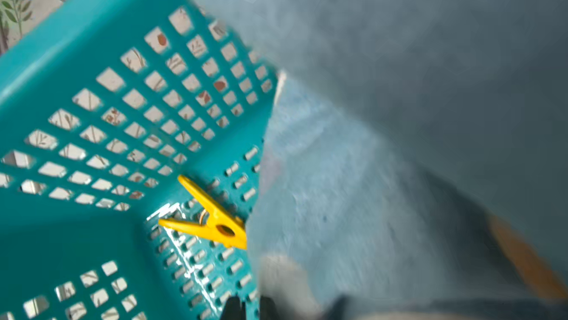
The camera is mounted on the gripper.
What lateral correction lines the TCP up with the yellow clothespin? No need to be exact. Write numbers in words. left by seventeen millimetres
How much more must the gripper move forward for its fingers to be level with the yellow clothespin? No need to be exact. Write numbers in words. seventy-two millimetres
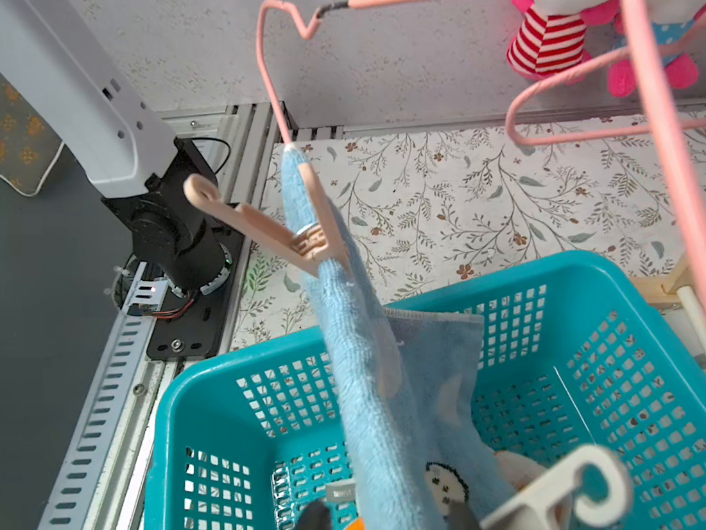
What lateral correction lines the TCP up with the small pale clothespin seen at 316,245? No need to be exact. Write numbers in words. left by twenty-eight millimetres
How much more must the gripper move forward for its fingers to be level with the small pale clothespin seen at 316,245? No need to be exact. Write numbers in words. ninety-one millimetres
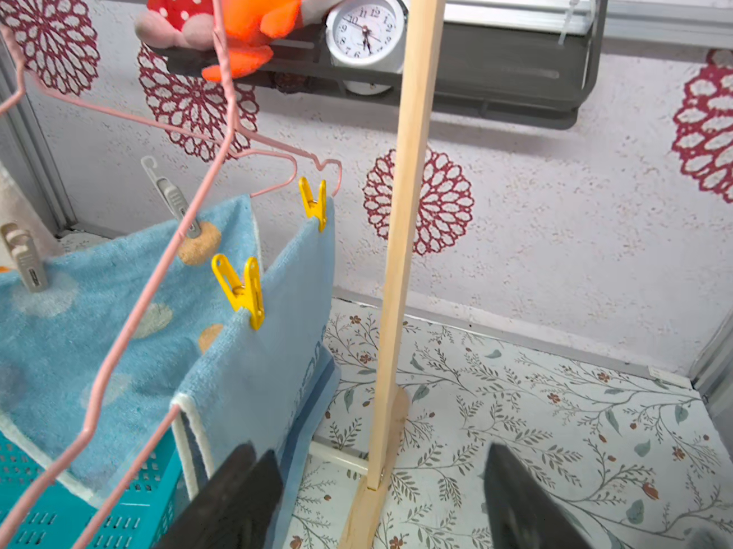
What lateral correction lines the TCP up with the yellow clothespin seen at 243,294? No need to be exact. Write numbers in words. left by eighty-nine millimetres
How much more must the gripper move forward for its fingers to be level with the yellow clothespin seen at 243,294? No need to be exact. Write numbers in words. one hundred fifty-five millimetres
